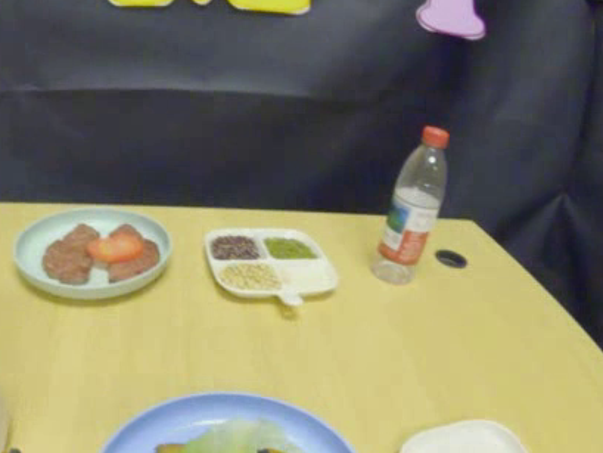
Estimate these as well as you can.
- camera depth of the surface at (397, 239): 62.6 cm
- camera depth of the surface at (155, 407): 33.5 cm
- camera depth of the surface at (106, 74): 72.3 cm
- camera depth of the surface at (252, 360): 45.7 cm
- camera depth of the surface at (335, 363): 47.7 cm
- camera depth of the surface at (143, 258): 55.9 cm
